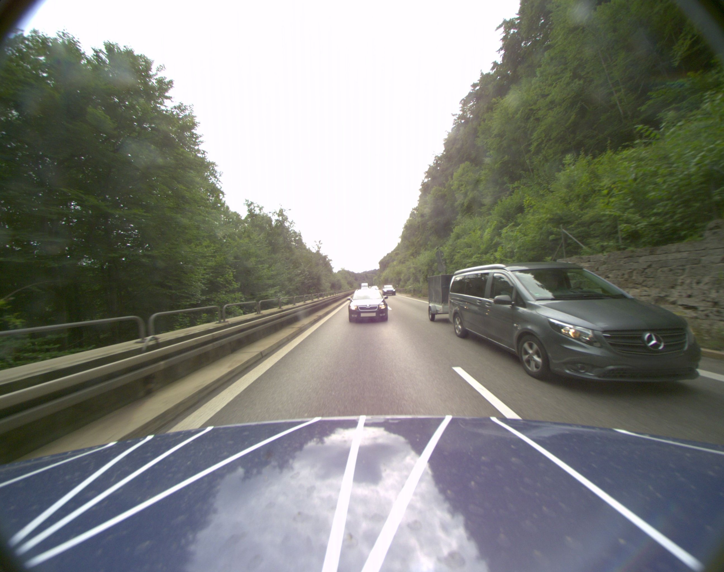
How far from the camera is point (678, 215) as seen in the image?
6399 millimetres

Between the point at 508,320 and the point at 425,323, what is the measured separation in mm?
5465

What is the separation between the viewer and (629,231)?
6911 millimetres

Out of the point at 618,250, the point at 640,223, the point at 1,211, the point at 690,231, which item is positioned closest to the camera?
the point at 690,231

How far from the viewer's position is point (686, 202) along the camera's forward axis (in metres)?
6.61

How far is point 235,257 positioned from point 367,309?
58.0 feet

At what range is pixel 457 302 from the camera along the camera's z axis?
22.0 ft

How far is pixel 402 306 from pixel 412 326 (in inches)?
369

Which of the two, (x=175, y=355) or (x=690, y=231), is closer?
(x=175, y=355)

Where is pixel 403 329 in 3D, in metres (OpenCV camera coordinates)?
(1.53, 1.55, 9.63)

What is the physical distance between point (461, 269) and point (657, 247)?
1414 cm

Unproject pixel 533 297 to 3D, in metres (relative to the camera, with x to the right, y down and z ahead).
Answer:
(4.22, 0.22, 6.30)

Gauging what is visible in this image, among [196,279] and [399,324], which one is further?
[196,279]

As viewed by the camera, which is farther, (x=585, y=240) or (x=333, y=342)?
(x=585, y=240)

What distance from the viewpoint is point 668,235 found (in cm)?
746

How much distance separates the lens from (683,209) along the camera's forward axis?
260 inches

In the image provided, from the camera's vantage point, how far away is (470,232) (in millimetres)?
21182

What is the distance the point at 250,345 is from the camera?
6.78m

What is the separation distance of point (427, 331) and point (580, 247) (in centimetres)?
667

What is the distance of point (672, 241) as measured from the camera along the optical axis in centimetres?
740

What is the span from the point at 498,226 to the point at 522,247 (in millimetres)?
6506

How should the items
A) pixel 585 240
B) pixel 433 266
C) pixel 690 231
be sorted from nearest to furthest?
pixel 690 231 → pixel 585 240 → pixel 433 266

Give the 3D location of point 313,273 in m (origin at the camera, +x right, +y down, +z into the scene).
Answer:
(-8.92, -2.68, 45.11)
